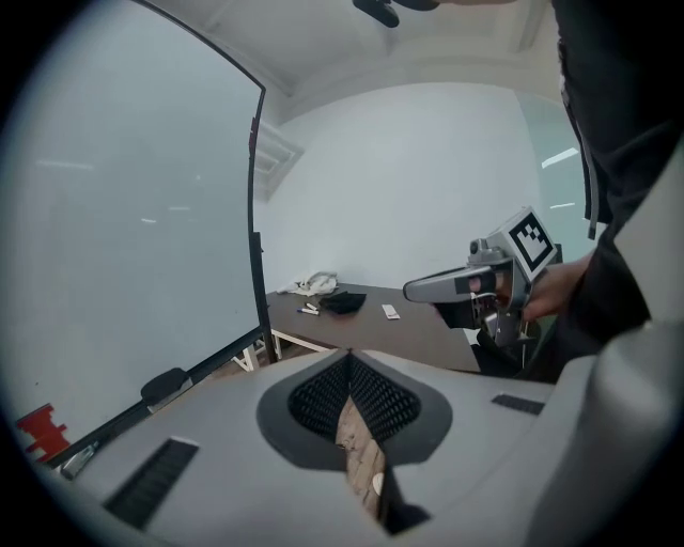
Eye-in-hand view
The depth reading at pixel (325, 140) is 125cm.
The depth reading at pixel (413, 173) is 102cm.
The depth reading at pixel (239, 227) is 42cm.
